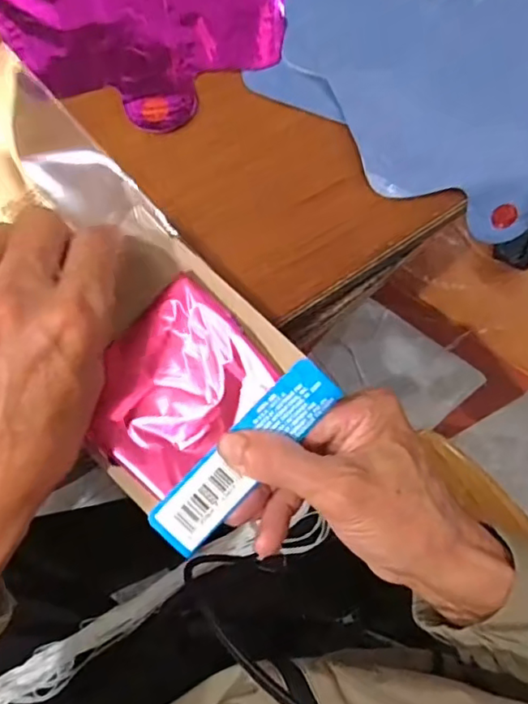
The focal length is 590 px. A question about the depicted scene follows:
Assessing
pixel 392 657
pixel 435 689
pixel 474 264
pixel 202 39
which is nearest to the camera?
pixel 435 689

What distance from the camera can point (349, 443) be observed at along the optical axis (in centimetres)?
28.8

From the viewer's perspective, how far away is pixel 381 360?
1.161m

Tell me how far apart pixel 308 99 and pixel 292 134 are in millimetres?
26

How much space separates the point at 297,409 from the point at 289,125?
17.9 centimetres

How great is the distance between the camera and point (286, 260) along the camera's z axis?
0.339 meters

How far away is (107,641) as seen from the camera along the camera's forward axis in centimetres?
51.2

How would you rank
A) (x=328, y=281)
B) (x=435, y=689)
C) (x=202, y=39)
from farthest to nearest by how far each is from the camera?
1. (x=202, y=39)
2. (x=328, y=281)
3. (x=435, y=689)

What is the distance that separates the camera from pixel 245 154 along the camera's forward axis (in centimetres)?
35.4

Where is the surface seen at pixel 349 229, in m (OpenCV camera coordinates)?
(0.050, -0.070, 0.341)

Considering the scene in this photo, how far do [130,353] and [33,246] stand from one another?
7.5cm

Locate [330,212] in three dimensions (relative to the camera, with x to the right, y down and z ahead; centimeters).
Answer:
(3.9, -8.1, 34.5)

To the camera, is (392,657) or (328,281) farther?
(392,657)

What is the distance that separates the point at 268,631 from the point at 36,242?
361mm

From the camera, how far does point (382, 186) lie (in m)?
0.346

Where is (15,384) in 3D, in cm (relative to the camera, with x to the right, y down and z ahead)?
(-9.8, 1.3, 22.9)

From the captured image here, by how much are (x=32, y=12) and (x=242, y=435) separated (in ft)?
0.956

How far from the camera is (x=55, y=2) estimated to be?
36.6 centimetres

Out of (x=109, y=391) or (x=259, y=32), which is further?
(x=259, y=32)

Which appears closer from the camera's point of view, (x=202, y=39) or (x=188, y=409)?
(x=188, y=409)

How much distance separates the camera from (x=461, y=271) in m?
0.705

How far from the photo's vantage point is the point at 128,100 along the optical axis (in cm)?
35.4
